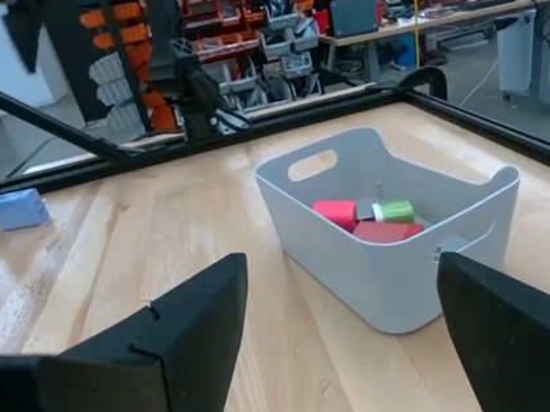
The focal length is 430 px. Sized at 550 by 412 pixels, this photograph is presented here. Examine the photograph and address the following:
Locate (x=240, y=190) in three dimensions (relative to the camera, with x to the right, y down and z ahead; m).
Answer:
(-0.044, -0.021, 0.561)

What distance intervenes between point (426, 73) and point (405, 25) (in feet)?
5.795

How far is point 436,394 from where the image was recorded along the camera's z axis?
0.241 meters

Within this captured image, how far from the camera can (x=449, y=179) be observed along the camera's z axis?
0.351 m

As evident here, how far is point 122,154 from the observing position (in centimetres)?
71.9

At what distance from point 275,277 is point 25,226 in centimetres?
41.6

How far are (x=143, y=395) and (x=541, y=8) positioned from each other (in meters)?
3.266

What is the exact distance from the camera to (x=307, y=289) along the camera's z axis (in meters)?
0.352

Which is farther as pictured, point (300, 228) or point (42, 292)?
point (42, 292)

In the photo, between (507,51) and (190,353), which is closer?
(190,353)

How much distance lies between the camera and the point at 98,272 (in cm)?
45.2

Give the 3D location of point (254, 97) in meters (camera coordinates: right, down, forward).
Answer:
(-0.112, -0.623, 2.431)

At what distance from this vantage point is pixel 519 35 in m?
2.860

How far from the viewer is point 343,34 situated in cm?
229.2

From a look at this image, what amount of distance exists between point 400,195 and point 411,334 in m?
0.167

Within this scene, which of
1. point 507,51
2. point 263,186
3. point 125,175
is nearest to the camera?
point 263,186

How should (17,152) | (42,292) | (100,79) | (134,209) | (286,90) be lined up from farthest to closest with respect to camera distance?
(17,152) → (100,79) → (286,90) → (134,209) → (42,292)

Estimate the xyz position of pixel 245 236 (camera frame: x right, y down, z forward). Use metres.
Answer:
(-0.030, 0.032, 0.454)

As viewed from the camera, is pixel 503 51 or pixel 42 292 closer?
pixel 42 292

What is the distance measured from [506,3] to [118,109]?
8.296ft

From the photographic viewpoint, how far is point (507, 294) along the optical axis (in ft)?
0.249

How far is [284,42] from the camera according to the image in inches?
89.69

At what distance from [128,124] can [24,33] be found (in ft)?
8.402
